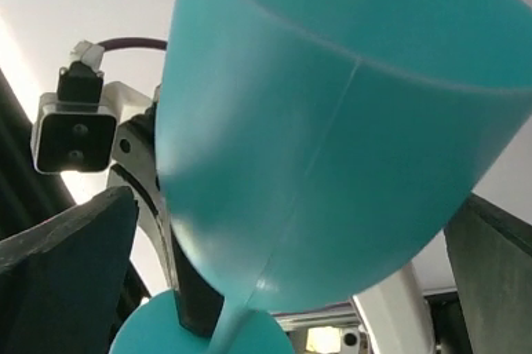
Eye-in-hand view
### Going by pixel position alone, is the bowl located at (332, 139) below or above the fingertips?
The bowl located at (332, 139) appears above the fingertips in the picture.

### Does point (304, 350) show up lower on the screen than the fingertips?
Yes.

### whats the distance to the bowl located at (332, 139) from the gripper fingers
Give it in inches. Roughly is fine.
It measures 2 in.

